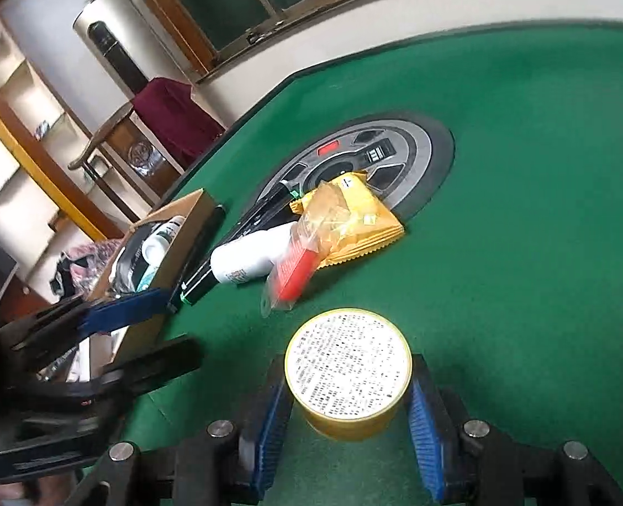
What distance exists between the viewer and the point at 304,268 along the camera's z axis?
202 millimetres

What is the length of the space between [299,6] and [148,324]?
5.184 ft

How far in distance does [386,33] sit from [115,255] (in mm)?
1219

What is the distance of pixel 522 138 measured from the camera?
207 millimetres

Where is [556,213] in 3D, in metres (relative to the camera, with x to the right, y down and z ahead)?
(0.135, -0.025, 0.153)

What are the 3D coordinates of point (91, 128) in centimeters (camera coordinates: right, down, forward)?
(-128.1, -73.4, 157.1)

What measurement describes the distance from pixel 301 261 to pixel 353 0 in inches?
52.26

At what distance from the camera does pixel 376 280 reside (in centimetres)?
19.6

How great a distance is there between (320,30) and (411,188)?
4.487 ft

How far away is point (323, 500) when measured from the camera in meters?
0.124

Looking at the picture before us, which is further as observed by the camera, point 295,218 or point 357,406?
point 295,218

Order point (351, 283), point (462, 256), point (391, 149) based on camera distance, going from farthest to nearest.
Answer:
point (391, 149)
point (351, 283)
point (462, 256)

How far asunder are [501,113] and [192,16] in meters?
2.081

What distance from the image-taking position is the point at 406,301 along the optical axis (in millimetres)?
175

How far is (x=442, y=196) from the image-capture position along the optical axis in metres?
0.213

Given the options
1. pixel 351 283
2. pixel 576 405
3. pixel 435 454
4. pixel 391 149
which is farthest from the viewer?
pixel 391 149

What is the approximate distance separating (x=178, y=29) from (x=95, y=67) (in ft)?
1.720

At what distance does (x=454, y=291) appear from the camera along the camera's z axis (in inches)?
6.34

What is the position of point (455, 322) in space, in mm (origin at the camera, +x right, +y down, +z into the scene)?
(69, 33, 150)

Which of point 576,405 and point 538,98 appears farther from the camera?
point 538,98

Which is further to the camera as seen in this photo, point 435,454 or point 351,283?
point 351,283

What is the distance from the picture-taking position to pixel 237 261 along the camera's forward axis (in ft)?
0.801

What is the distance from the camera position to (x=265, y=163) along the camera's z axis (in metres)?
0.423
